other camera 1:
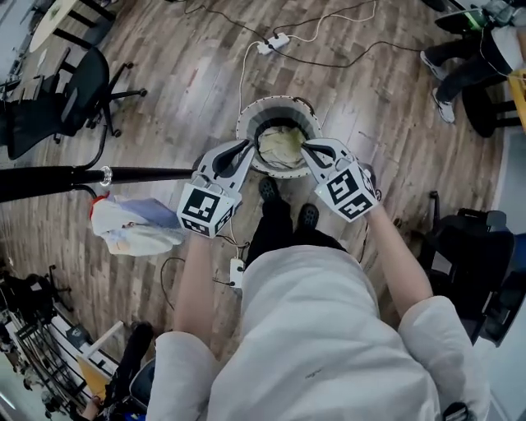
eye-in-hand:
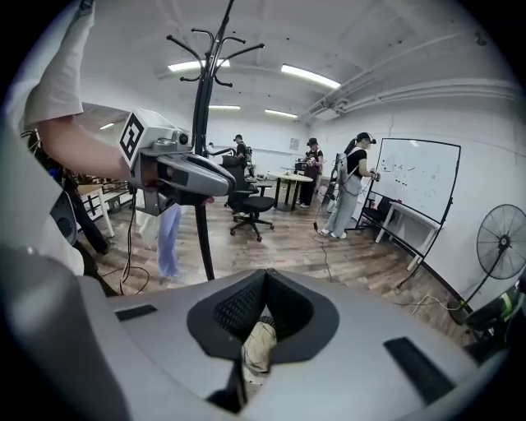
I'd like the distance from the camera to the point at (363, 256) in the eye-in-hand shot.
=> It's 1.44 m away.
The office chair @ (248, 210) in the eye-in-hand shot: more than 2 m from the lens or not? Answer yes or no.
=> No.
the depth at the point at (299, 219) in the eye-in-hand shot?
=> Maybe 2.38 m.
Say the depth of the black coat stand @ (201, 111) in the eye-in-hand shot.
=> Maybe 0.37 m.
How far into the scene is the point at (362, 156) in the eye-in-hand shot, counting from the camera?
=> Around 1.26 m.
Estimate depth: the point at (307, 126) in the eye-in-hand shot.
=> I'd say 5.13 m.
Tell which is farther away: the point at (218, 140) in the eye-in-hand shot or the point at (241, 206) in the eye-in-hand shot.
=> the point at (218, 140) in the eye-in-hand shot
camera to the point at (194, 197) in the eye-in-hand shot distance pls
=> I'd say 0.18 m.
